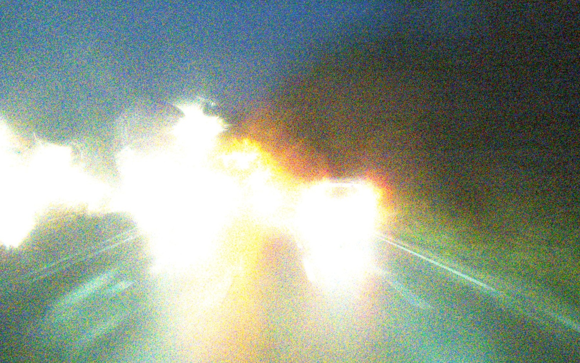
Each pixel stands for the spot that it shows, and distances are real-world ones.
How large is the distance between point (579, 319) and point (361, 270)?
9.39m

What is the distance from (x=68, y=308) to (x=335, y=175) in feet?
33.0

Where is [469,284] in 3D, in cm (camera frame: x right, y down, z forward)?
(314, 171, 996)

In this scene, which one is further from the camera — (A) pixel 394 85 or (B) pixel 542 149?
(A) pixel 394 85

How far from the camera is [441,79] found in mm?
35050

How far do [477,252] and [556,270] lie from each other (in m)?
4.19

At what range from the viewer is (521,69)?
64.3ft

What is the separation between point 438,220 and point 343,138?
8.66 m

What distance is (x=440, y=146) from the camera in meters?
34.0

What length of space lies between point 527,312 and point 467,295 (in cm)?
120

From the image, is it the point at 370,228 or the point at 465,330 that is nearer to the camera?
the point at 465,330

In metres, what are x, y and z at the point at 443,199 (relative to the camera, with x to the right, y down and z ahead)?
(7.13, 0.78, 26.56)

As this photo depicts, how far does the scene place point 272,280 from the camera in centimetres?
995

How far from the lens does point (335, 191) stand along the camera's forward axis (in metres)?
16.3

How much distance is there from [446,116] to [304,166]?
1951 cm

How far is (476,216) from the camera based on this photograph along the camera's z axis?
20772 mm

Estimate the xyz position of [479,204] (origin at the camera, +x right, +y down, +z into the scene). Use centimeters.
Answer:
(757, 88, 2283)

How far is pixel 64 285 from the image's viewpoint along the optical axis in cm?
948

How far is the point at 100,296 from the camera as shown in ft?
27.5

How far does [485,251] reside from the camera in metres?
15.0

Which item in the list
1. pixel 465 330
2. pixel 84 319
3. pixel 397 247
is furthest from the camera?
pixel 397 247

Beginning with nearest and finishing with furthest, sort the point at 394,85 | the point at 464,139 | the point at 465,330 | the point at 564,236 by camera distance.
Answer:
1. the point at 465,330
2. the point at 564,236
3. the point at 464,139
4. the point at 394,85

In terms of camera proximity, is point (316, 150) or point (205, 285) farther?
point (316, 150)
